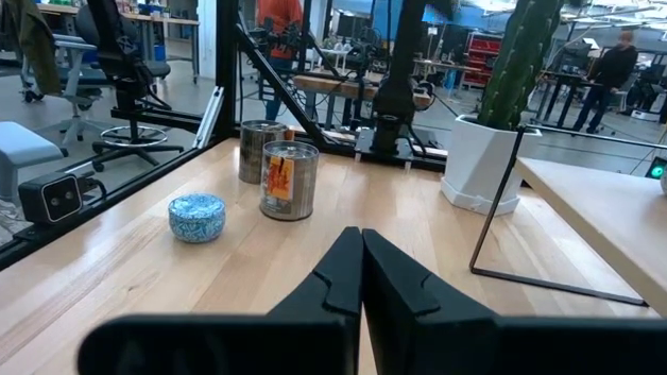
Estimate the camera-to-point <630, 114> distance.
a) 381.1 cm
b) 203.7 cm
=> a) 381.1 cm
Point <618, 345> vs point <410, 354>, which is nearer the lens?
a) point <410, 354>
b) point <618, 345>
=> b) point <618, 345>
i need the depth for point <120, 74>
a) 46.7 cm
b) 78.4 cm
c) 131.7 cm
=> b) 78.4 cm
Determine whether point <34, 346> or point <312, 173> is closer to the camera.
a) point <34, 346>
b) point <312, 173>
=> a) point <34, 346>
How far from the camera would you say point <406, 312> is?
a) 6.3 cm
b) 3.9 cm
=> a) 6.3 cm
